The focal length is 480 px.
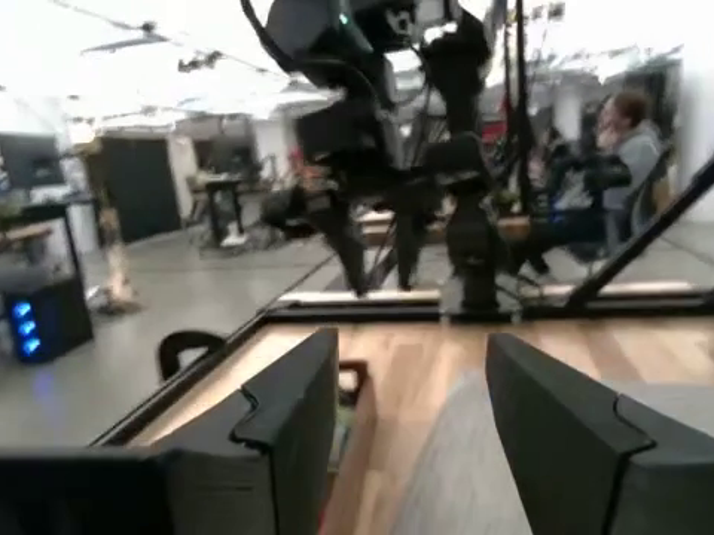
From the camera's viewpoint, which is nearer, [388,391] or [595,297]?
[388,391]

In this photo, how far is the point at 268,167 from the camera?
575.2 cm

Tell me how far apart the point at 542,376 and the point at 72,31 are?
6.225 m

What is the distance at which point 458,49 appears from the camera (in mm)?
606

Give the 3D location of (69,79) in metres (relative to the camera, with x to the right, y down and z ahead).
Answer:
(-2.946, -1.929, 5.044)

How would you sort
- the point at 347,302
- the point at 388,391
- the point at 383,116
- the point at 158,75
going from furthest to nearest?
the point at 158,75
the point at 347,302
the point at 388,391
the point at 383,116

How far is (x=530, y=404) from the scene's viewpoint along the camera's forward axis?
82 millimetres

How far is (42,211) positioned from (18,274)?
58.4 cm

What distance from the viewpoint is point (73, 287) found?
135.98 inches

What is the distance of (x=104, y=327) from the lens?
12.746 ft

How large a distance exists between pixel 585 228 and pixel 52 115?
5091mm

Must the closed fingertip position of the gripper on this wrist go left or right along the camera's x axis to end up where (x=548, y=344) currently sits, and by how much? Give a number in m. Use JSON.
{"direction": "right", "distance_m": 0.247}

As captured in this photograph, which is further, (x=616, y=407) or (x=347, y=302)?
(x=347, y=302)

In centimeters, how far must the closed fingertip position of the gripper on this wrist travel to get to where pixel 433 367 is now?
52.9

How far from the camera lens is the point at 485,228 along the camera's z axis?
69.4 centimetres

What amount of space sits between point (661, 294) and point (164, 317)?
387.5 cm

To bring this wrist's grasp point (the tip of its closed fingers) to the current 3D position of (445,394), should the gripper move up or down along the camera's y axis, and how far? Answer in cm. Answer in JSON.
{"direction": "down", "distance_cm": 12.5}

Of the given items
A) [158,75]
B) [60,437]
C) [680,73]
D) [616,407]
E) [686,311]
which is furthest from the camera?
[158,75]

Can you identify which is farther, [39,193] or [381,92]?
[39,193]

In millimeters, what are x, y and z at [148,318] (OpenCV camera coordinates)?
(-1703, 421, 4000)

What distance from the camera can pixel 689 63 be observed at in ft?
14.384

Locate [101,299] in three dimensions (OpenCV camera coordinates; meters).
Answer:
(-2.231, 0.282, 4.302)

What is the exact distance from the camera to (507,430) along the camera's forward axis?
0.300 ft

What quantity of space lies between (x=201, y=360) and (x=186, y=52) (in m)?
5.567

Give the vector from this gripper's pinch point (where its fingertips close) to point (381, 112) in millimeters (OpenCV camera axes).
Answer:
(4, -141, 267)

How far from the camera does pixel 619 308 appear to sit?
2.329 ft

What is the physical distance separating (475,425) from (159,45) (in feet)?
19.386
